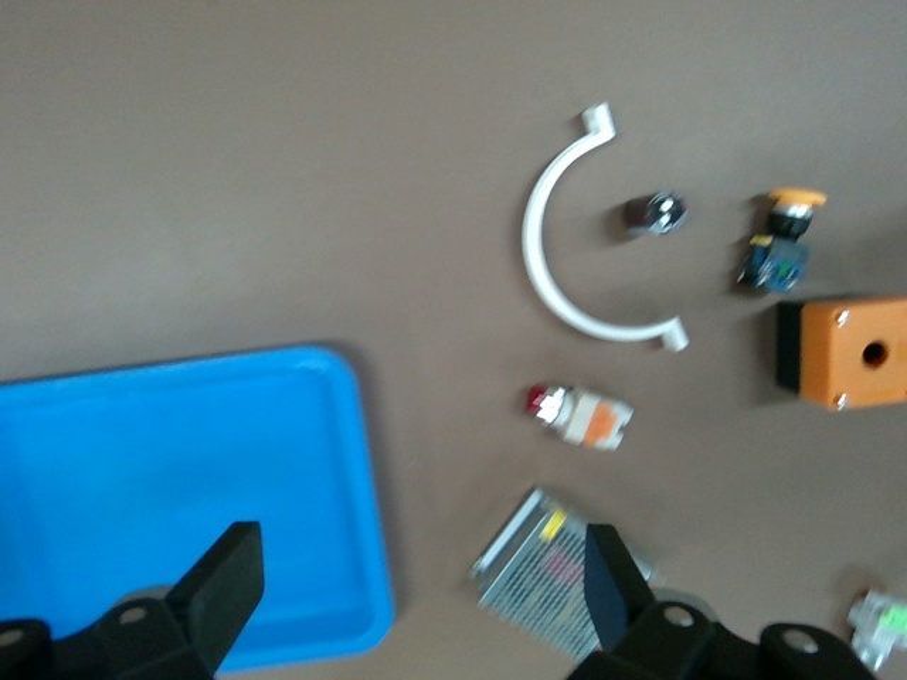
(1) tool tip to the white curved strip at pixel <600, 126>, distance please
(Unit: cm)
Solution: Approx. 35 cm.
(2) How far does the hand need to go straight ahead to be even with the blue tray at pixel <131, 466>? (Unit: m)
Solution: Approx. 0.27 m.
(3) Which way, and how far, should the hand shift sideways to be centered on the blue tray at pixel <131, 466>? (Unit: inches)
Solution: 10 in left.
